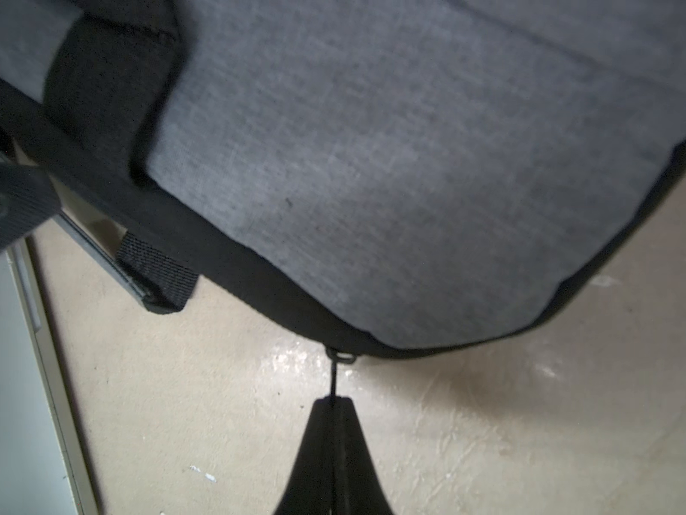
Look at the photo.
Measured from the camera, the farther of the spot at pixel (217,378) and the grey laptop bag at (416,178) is the spot at pixel (217,378).
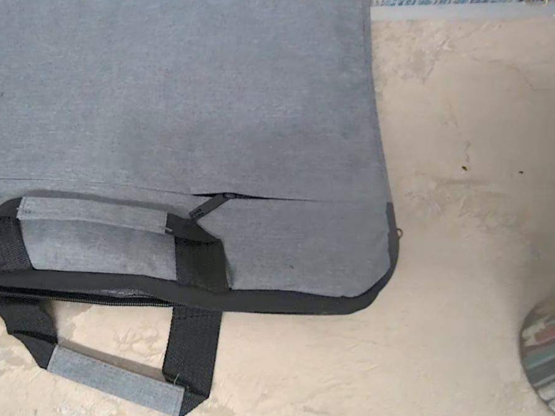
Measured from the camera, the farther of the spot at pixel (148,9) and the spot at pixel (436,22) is the spot at pixel (436,22).
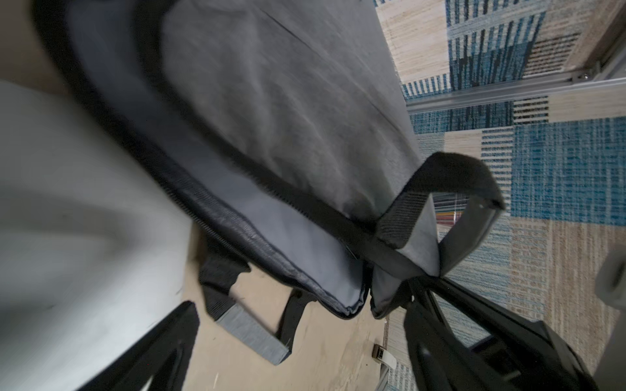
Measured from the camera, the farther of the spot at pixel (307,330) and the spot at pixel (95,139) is the spot at pixel (307,330).
